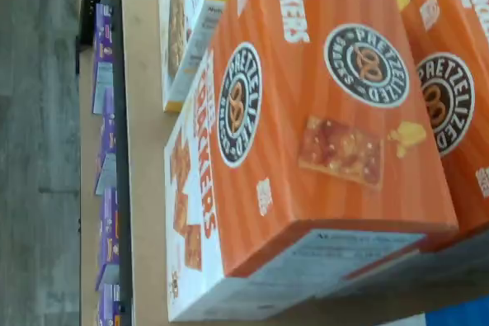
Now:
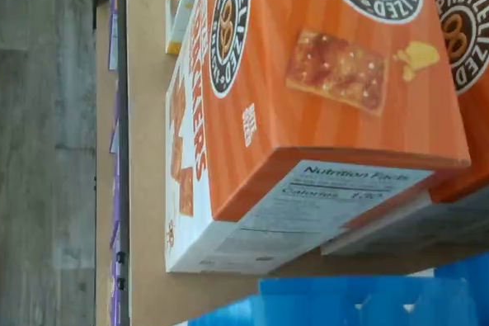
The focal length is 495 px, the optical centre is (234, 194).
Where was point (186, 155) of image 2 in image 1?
[192, 212]
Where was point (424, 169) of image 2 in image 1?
[418, 233]
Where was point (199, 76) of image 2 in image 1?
[207, 142]
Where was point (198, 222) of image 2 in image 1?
[207, 276]
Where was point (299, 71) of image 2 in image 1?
[309, 153]
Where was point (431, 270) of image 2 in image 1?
[423, 316]
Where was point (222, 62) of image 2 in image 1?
[232, 135]
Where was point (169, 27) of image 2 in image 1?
[167, 87]
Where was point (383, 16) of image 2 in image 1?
[377, 101]
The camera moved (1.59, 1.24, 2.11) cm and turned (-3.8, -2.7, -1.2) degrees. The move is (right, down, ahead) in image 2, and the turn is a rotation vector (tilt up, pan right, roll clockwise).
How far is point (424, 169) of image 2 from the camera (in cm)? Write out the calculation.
Same point in image 1: (418, 233)
Lens distortion: small
With the camera's turn undone = (418, 233) rotated by (3.8, 2.7, 1.2) degrees = (444, 205)
Disparity in y = 205 − 169 = 36 px
Pixels from centre = 205 − 194 = 11 px
Depth = (focal length × move down − pixels from centre × move ahead) / disparity = (495 × 1.24 − 11 × 2.11) / 36 = (613.8 − 23.21) / 36 = 590.59 / 36 = 16.4 cm
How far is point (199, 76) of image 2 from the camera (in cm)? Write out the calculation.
Same point in image 1: (207, 142)
Lens distortion: small
With the camera's turn undone = (207, 142) rotated by (3.8, 2.7, 1.2) degrees = (232, 108)
Disparity in x = 232 − 199 = 33 px
Pixels from centre = 232 − 234 = -2 px
Depth = (focal length × move right − pixels from centre × move ahead) / disparity = (495 × 1.59 − (-2) × 2.11) / 33 = (787.05 − (-4.22)) / 33 = 791.27 / 33 = 24.0 cm
